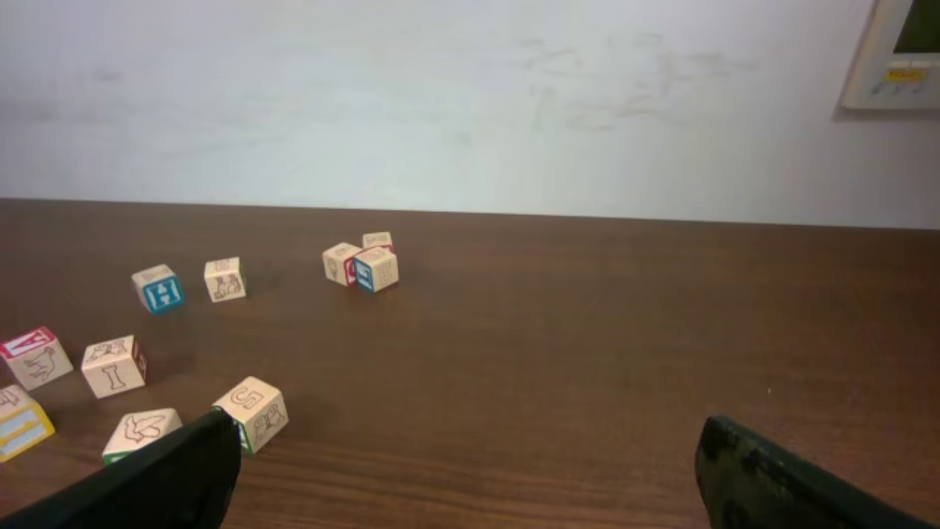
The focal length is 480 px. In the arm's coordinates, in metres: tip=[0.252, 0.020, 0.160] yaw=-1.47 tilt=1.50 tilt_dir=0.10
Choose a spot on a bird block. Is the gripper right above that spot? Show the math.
Bird block: pixel (34, 354)
Spot straight below the gripper: below the image
Offset right in the image ≈ -0.320 m
Offset up in the image ≈ 0.203 m
Image right, in the arm's axes = (cos(yaw), sin(yaw)) = (cos(-1.47), sin(-1.47)) = (0.101, -0.995)
Image up, in the arm's axes = (-sin(yaw), cos(yaw)) = (0.995, 0.101)
Move = offset right × image right + offset up × image up = -0.320 × (0.101, -0.995) + 0.203 × (0.995, 0.101) = (0.170, 0.339) m
Goal = tip + move = (0.252, 0.020) + (0.170, 0.339) = (0.422, 0.359) m
Length of the move = √(0.170² + 0.339²) = 0.379 m
Lined up (within 0.02 m)? 0.379 ≥ 0.02, so no
